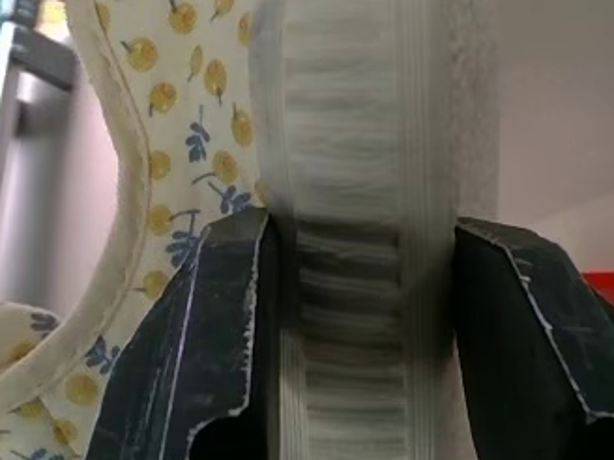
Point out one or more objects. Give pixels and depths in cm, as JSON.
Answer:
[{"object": "ribbed sole", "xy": [365, 115], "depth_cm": 8.5}]

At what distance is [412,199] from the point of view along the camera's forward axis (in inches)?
3.39

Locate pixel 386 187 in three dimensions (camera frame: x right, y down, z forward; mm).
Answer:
(9, -5, 86)

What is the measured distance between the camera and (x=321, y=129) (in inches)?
3.45

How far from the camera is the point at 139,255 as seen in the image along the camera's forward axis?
144mm

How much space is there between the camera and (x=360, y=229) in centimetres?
8.8

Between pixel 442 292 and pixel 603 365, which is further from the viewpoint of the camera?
pixel 442 292

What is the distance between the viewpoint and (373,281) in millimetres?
91

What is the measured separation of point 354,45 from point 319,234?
0.023m

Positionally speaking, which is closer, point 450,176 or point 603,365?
point 603,365

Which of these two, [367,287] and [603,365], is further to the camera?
[367,287]

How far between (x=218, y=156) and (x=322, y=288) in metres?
0.052

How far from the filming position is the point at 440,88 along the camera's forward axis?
0.278 ft

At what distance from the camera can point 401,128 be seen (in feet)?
0.277

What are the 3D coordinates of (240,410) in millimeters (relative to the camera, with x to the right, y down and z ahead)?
(-5, 15, 61)

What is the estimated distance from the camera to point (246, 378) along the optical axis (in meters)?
0.063

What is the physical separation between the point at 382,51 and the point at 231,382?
1.70 inches

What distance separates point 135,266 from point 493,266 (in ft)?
0.269
